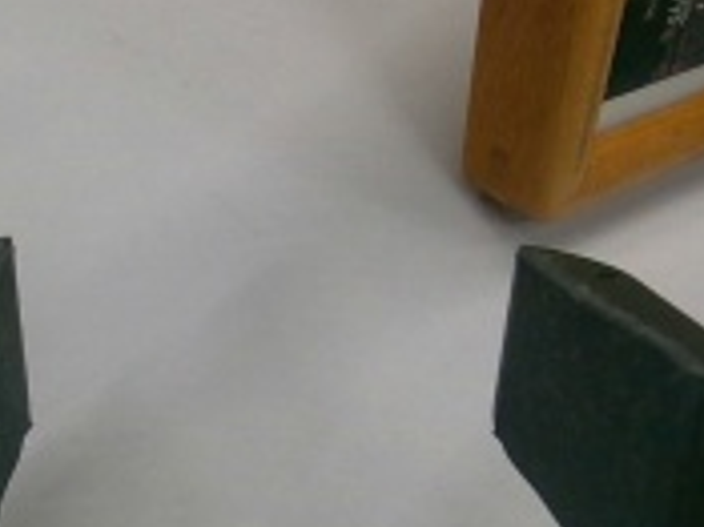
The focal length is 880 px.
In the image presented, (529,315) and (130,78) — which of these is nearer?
(529,315)

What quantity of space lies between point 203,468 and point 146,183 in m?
0.056

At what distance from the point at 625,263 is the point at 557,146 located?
37mm

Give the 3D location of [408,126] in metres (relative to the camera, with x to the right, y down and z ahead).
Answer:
(0.011, -0.028, 0.189)

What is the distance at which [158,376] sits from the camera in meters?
0.136

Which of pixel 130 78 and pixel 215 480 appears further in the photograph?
pixel 130 78

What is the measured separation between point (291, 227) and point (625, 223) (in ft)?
0.240

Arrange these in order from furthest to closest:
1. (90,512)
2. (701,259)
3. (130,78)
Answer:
(701,259) → (130,78) → (90,512)

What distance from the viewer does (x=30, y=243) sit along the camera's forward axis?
0.142 metres

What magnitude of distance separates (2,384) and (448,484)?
7.8 centimetres

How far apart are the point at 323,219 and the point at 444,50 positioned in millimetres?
62

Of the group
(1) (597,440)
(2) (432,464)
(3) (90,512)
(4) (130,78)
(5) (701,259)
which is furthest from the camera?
(5) (701,259)

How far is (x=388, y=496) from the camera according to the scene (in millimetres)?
138

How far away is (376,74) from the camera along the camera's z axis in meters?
0.195

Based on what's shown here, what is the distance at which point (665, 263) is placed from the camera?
0.190 m

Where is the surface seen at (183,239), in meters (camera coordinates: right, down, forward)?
(-0.030, -0.004, 0.153)

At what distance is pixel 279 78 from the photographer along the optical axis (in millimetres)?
185

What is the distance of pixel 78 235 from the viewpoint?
0.146 metres

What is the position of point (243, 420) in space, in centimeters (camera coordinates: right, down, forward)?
(-1.7, 2.5, 13.7)

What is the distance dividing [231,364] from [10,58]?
7.6 centimetres

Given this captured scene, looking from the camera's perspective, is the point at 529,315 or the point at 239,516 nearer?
the point at 529,315

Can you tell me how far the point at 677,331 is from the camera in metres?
0.088

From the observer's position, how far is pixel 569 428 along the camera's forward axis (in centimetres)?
9.8
